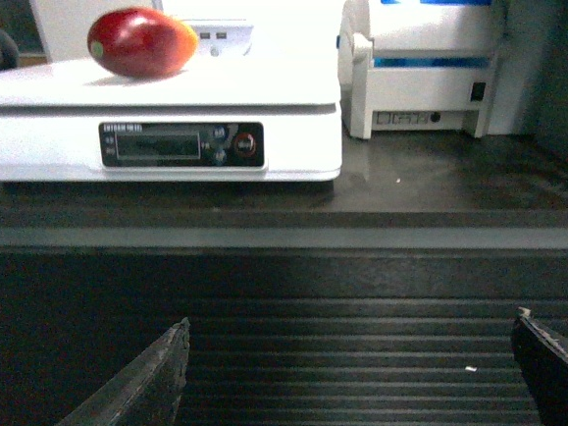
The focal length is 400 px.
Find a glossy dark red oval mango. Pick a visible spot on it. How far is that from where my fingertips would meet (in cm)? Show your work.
Where the fingertips would meet: pixel (345, 334), depth ~ 10.1 cm
Glossy dark red oval mango: pixel (142, 42), depth ~ 32.7 cm
Forward = object depth - fingertip depth = 32.7 - 10.1 = 22.6 cm
Right of the fingertips ~ -14.8 cm
Down from the fingertips ~ -19.1 cm
Straight-line distance = sqrt(forward**2 + right**2 + down**2) = sqrt(22.6**2 + (-14.8)**2 + (-19.1)**2) = 33.1 cm
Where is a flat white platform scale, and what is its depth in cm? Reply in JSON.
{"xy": [164, 129], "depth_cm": 30.8}
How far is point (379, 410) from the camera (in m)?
0.425
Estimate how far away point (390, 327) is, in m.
0.373
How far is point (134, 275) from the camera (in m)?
0.347
